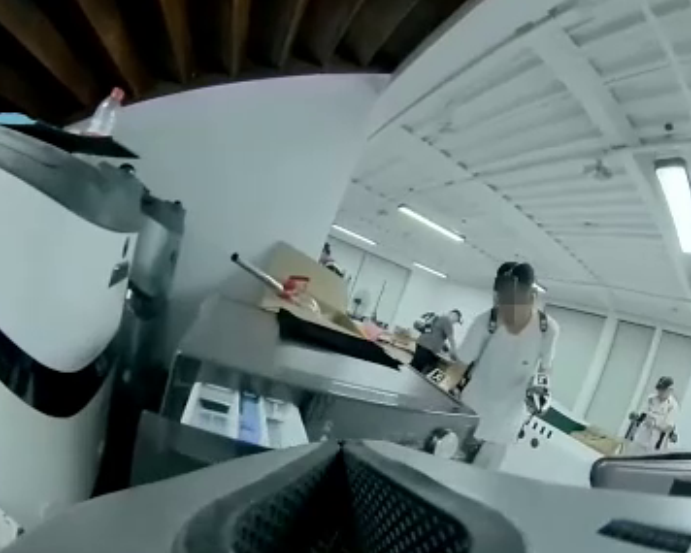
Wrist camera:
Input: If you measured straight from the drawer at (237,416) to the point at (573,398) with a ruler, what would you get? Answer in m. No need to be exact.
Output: 6.4
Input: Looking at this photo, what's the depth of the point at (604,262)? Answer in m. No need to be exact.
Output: 3.4
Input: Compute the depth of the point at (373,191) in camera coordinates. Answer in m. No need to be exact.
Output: 4.4
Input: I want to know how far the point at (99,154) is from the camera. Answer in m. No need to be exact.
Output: 0.5
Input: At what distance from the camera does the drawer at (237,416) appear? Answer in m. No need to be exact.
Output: 0.4
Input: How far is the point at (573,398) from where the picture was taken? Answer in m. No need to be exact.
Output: 4.5
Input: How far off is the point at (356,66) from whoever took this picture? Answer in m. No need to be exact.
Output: 1.7
